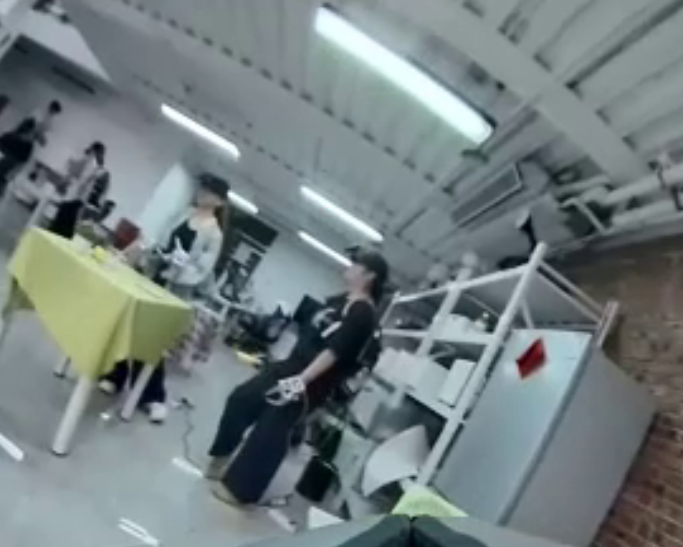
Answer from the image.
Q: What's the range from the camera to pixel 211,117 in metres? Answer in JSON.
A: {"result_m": 5.12}
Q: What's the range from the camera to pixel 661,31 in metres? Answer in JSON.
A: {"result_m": 1.29}
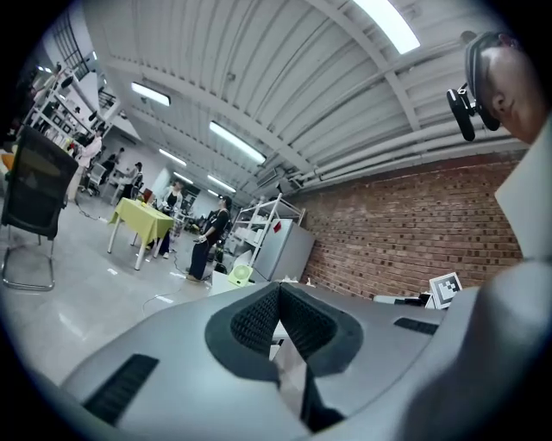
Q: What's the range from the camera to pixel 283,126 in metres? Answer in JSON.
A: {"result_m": 1.96}
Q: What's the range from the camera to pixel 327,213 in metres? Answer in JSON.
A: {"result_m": 2.13}
